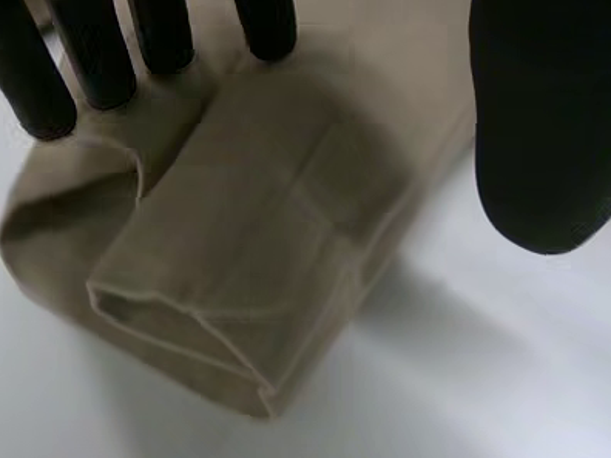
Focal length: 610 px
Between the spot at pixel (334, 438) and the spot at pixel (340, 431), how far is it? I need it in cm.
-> 0.2 cm
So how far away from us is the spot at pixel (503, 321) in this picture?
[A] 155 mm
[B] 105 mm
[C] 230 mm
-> A
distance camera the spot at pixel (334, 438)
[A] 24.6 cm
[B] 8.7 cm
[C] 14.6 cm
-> C
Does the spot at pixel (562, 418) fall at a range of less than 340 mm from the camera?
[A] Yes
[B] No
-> A
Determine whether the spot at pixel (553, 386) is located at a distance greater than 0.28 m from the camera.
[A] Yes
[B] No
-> B
